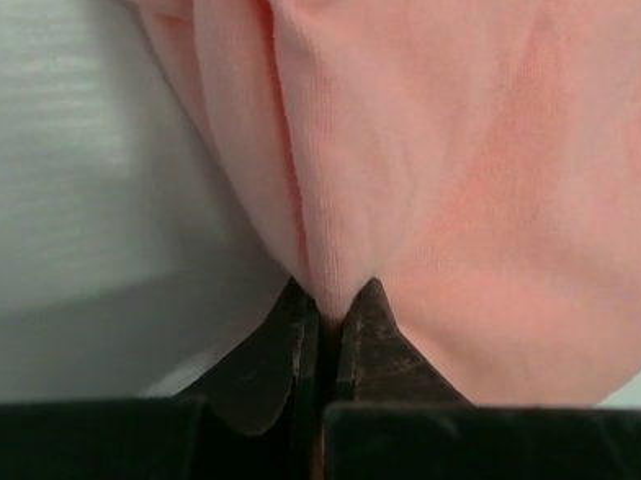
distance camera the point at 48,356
12.2 cm
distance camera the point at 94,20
10.9 cm
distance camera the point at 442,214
14.6 cm
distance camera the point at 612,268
19.0 cm
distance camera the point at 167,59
11.5 cm
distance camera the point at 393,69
12.1 cm
